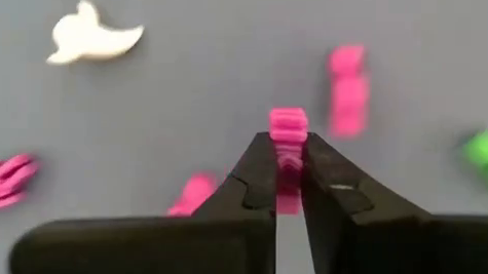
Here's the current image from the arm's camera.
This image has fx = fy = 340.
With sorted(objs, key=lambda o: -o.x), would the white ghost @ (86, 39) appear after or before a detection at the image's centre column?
After.
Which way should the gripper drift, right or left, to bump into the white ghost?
Left.
